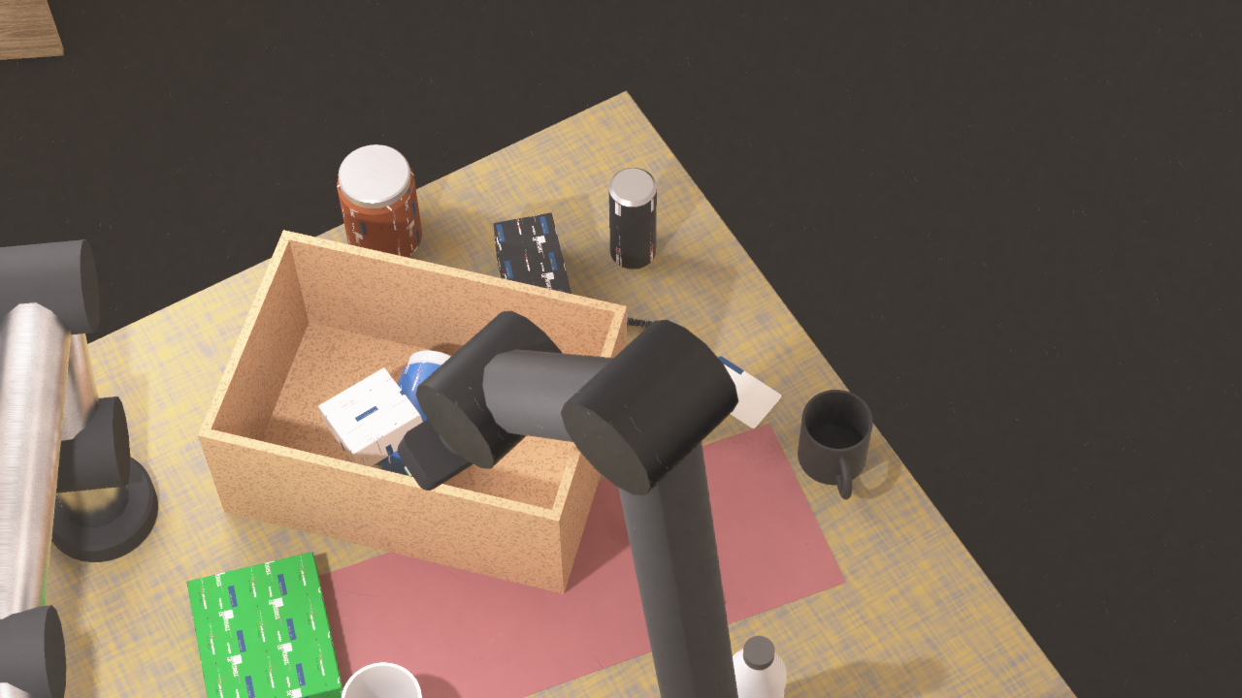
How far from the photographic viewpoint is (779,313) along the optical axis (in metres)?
2.55

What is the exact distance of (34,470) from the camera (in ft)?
6.88

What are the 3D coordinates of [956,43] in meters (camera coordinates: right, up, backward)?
(0.569, 0.520, -3.817)

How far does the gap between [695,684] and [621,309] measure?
1.836ft

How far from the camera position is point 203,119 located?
374.4cm

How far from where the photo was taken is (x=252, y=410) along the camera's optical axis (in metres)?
2.41

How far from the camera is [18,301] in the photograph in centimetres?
215.7

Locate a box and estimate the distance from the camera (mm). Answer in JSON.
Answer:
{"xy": [370, 418], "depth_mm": 2354}

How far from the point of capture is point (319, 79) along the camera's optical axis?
378.7cm

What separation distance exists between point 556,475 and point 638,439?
0.87 m

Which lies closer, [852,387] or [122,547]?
[122,547]

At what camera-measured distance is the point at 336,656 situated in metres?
2.33

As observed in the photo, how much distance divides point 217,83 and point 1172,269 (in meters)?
1.60

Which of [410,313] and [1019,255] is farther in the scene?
[1019,255]

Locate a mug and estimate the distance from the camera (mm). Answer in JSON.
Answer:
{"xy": [834, 438], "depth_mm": 2459}

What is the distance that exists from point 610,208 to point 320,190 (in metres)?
1.27

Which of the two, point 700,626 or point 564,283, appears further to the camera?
point 564,283

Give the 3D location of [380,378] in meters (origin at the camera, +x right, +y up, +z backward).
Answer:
(-0.255, -0.031, -2.383)

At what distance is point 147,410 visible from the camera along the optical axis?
2489 mm
